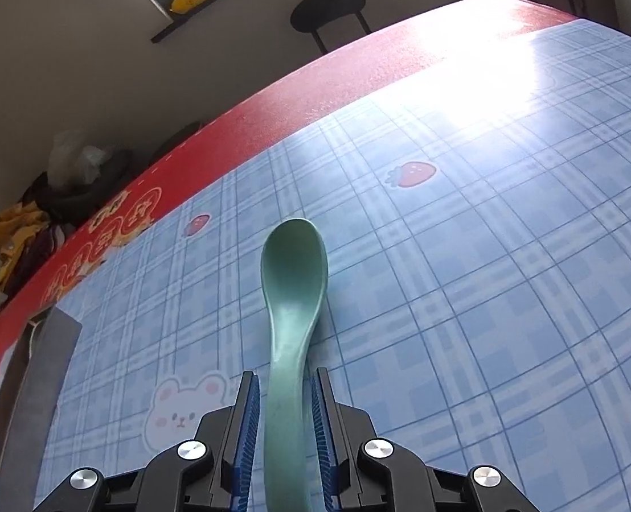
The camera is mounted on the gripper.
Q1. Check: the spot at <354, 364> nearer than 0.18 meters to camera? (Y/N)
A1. Y.

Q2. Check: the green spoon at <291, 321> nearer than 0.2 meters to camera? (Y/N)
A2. Y.

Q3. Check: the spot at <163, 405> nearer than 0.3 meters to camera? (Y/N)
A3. Y.

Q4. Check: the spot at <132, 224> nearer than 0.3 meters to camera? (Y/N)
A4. N.

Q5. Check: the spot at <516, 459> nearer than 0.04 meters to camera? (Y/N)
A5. N.

